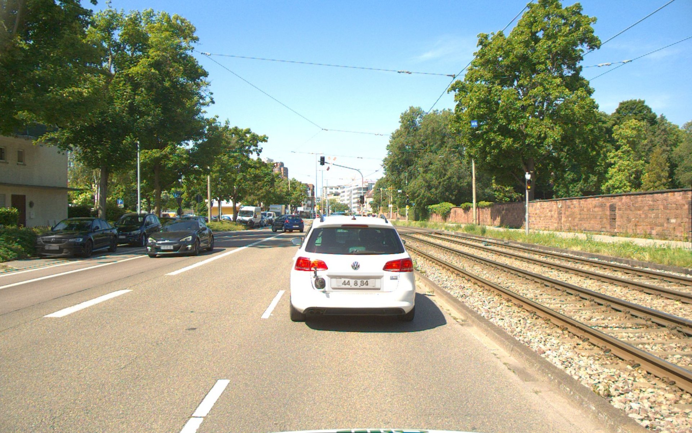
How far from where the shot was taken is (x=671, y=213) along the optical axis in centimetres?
2529

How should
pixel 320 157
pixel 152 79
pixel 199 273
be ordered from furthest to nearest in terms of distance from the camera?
pixel 320 157 → pixel 152 79 → pixel 199 273

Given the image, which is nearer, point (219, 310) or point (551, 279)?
point (219, 310)

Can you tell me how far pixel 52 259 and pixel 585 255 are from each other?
743 inches

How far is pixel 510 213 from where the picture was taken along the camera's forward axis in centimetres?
4880

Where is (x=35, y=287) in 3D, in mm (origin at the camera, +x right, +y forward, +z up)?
(-6666, 12253, -1496)

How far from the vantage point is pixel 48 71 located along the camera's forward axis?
74.1 feet

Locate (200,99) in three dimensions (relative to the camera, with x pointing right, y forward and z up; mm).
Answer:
(-9113, 35194, 6556)

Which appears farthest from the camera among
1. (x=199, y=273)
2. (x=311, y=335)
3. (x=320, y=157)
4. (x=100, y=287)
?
(x=320, y=157)

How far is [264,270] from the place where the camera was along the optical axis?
15.3 meters

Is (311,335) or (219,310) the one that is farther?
(219,310)

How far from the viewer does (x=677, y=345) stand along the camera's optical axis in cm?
706

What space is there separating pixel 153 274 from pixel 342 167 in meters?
39.2

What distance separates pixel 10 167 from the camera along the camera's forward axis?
35.7 m

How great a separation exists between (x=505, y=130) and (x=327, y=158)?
1597 centimetres

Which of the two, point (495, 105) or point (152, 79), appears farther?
point (495, 105)

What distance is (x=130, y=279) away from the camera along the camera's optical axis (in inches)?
520

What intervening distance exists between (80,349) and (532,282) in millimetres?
9703

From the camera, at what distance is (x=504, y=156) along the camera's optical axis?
46941 millimetres

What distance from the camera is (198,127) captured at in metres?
40.3

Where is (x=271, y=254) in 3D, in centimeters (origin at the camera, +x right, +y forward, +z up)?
(-288, 2109, -144)

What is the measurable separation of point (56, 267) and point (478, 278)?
12.6 m

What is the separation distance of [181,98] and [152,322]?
1115 inches
